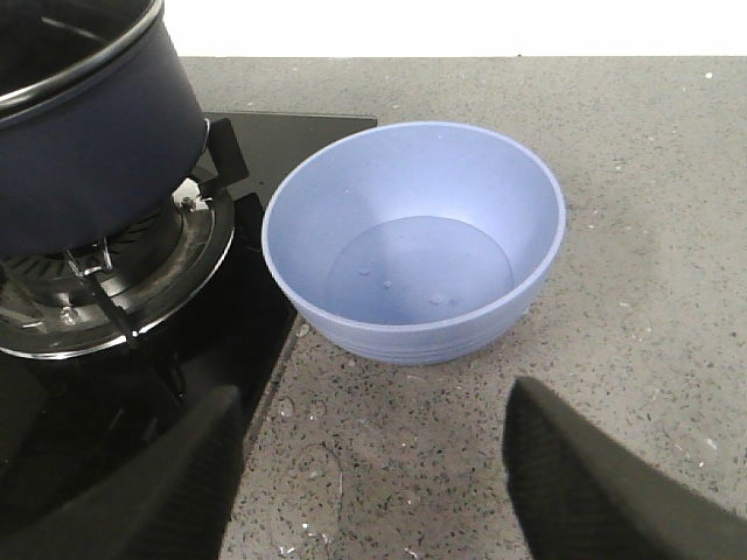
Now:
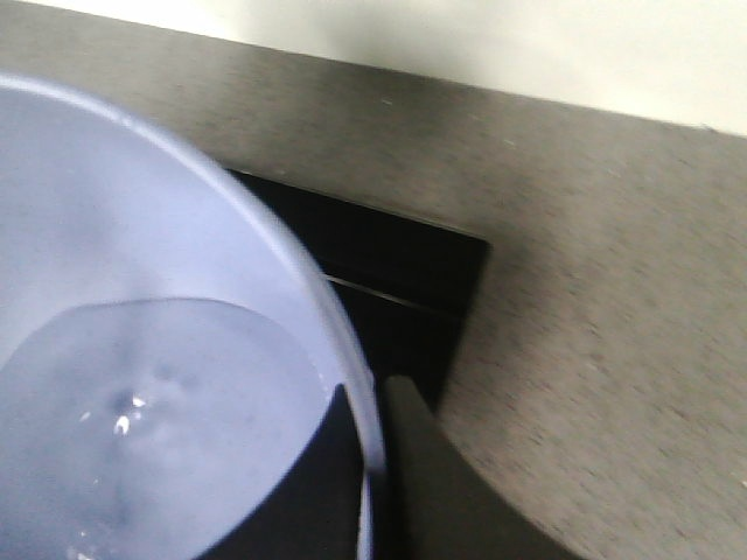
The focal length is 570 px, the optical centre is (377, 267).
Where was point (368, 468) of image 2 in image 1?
on the gripper
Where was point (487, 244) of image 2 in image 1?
[375, 120]
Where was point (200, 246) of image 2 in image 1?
out of view
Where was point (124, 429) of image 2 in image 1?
out of view
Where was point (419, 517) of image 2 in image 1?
on the gripper
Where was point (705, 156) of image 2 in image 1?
[517, 67]
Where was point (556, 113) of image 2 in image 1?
[416, 60]
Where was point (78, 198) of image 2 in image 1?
out of view
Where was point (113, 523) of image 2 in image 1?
out of view
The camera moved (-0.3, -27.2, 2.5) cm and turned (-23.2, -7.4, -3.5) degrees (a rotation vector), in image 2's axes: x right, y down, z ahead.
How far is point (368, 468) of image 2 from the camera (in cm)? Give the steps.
Same point in image 1: it moves with the camera, so can't triangulate
Depth ≈ 9.1 cm
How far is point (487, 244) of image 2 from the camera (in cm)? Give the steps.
Same point in image 1: (375, 120)
Lens distortion: small
Without the rotation = (375, 120) rotated by (23.2, 7.4, 3.5) degrees = (477, -174)
Parallax in y = -174 − 244 = -418 px
Pixels from centre = -174 − 267 = -441 px
Depth = (focal length × move down − pixels from centre × move ahead) / parallax = (570 × (-27.2) − (-441) × 2.5) / (-418) = (-15504 − (-1102.5)) / (-418) = -14401.5 / (-418) = 34.5 cm
